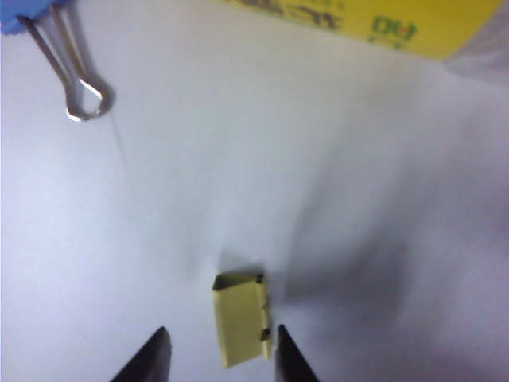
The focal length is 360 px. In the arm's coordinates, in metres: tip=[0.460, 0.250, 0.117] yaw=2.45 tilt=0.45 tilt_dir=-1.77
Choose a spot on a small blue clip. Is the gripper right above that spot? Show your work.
Small blue clip: at (25, 15)
Spot straight below the gripper: (241, 305)
Offset right in the image: about -0.067 m
Offset up in the image: about 0.086 m
Image right, in the arm's axes = (cos(yaw), sin(yaw)) = (cos(2.45), sin(2.45)) = (-0.770, 0.638)
Image up, in the arm's axes = (-sin(yaw), cos(yaw)) = (-0.638, -0.770)
Move = offset right * image right + offset up * image up = -0.067 * (-0.770, 0.638) + 0.086 * (-0.638, -0.770) = (-0.003, -0.109) m
Goal = tip + move = (0.460, 0.250) + (-0.003, -0.109) = (0.457, 0.141) m
Length of the move = sqrt((-0.003)^2 + (-0.109)^2) = 0.109 m
Lined up (within 0.02 m)? 0.109 >= 0.02, so no
